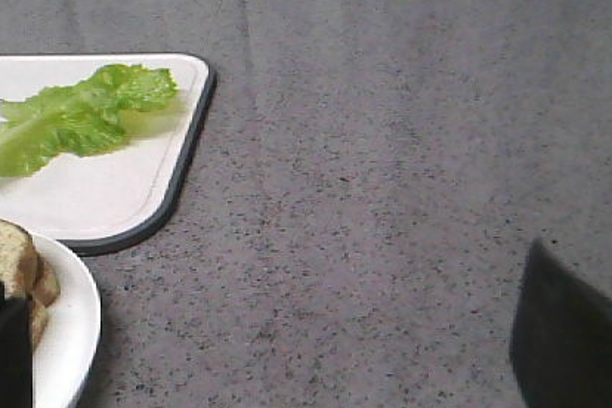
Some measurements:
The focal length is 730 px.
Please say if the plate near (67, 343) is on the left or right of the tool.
Left, that's it.
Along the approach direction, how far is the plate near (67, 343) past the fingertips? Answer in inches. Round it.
About 8 inches.
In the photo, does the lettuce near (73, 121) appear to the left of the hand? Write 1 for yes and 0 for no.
1
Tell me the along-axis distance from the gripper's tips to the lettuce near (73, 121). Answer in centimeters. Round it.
38 centimeters from the fingertips.
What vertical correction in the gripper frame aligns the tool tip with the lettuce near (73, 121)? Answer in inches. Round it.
It's 4 inches down.
